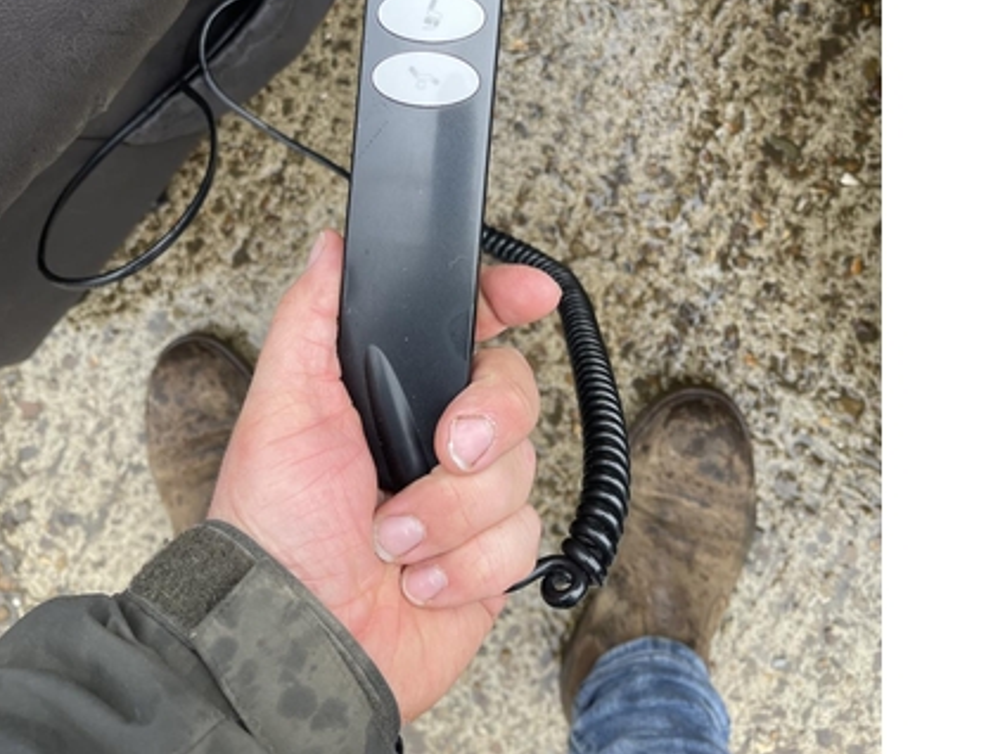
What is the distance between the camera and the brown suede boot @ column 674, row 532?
95.4 cm
